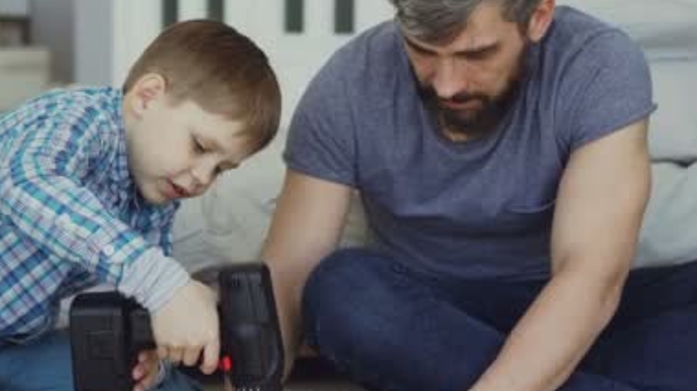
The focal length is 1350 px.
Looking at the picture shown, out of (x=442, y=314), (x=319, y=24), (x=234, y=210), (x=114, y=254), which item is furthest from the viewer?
(x=319, y=24)

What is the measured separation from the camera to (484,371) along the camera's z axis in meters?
1.51

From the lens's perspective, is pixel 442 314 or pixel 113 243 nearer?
pixel 113 243

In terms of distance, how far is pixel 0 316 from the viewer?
157 cm

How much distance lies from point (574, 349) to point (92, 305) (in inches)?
20.0

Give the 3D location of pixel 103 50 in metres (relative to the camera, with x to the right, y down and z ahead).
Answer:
(-0.95, -0.57, 5.26)

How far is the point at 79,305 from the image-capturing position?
1298 mm

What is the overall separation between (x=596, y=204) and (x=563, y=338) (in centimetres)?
15

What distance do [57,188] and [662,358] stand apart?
74 centimetres

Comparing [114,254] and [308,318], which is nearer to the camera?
[114,254]

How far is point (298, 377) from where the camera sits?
2113 millimetres

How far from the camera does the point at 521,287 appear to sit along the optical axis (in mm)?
1639

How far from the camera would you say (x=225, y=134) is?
140 centimetres

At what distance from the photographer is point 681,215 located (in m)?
2.00

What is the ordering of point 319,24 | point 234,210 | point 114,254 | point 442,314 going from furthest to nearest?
point 319,24 → point 234,210 → point 442,314 → point 114,254

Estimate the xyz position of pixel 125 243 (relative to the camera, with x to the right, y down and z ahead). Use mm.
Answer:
(-208, 45, 1259)

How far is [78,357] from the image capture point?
130 cm

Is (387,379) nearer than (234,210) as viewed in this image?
Yes

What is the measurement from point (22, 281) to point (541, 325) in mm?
590

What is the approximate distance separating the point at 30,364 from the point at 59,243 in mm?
411

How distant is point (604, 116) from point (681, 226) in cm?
56

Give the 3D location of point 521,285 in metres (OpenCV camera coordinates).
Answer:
(0.21, 0.11, 1.64)

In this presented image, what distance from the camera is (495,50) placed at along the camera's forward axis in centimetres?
145
